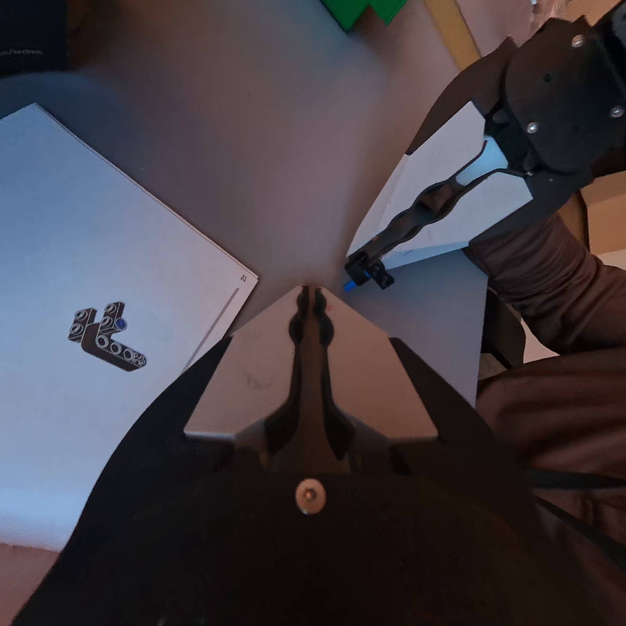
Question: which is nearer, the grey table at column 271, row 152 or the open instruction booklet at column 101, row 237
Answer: the open instruction booklet

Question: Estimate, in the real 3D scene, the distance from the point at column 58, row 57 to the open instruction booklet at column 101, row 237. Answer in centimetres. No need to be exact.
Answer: 7 cm

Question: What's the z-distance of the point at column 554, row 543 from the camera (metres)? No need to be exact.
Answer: 0.23 m

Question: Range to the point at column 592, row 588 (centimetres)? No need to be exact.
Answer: 20 cm

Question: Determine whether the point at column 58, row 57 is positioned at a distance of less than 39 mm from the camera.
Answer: no

